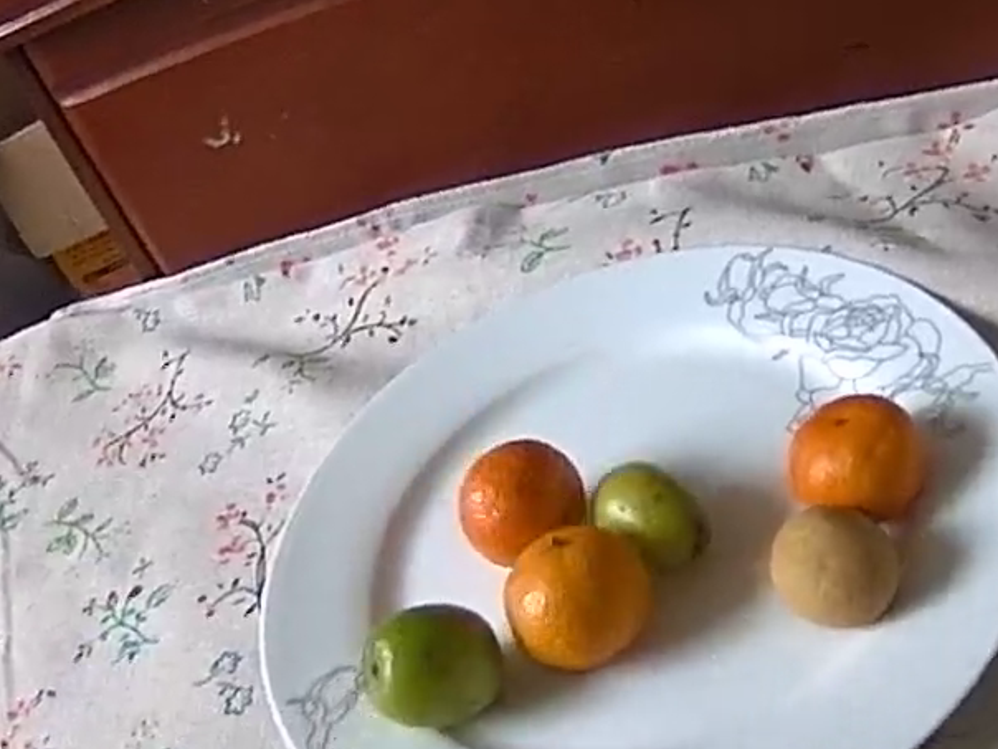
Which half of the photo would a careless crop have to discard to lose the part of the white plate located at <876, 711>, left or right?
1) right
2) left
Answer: 1
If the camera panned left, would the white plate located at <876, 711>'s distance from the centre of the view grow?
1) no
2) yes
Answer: 2
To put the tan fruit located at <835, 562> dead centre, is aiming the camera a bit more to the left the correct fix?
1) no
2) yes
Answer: 1
